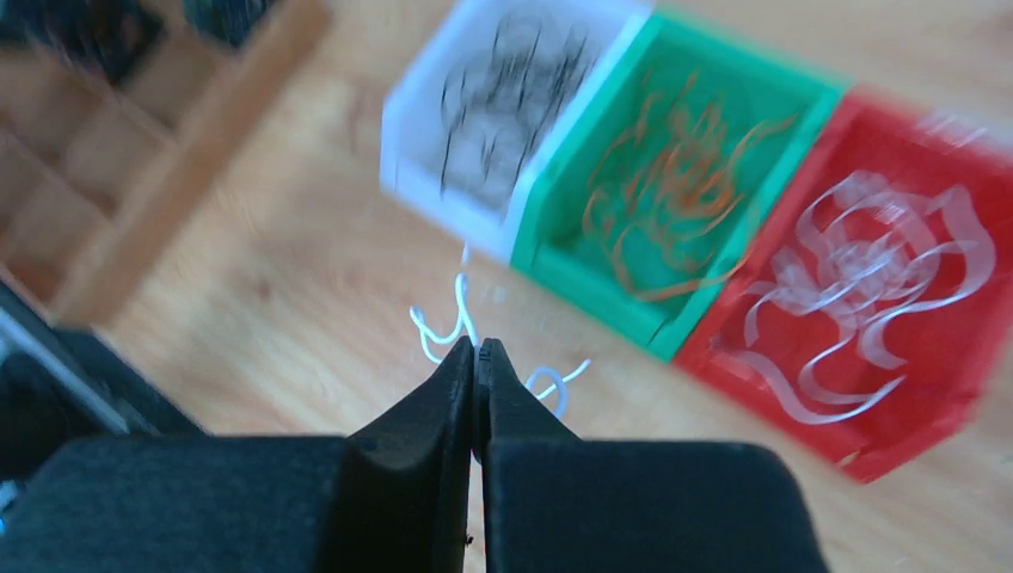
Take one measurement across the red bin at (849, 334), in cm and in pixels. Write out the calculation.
Actual span ≈ 17.9 cm
Edges: (793, 434), (977, 144)
Apparent span = √((977 - 793)² + (434 - 144)²) = 343 px
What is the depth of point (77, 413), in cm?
42.4
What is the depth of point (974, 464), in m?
0.297
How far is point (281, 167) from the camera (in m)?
0.447
